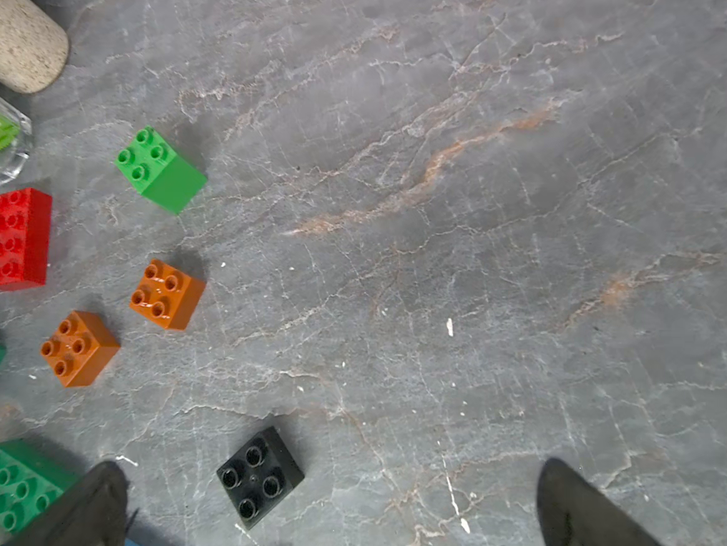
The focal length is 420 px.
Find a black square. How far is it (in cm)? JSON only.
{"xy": [259, 475], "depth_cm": 21.6}
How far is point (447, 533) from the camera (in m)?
0.21
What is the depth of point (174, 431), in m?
0.25
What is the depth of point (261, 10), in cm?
31.5
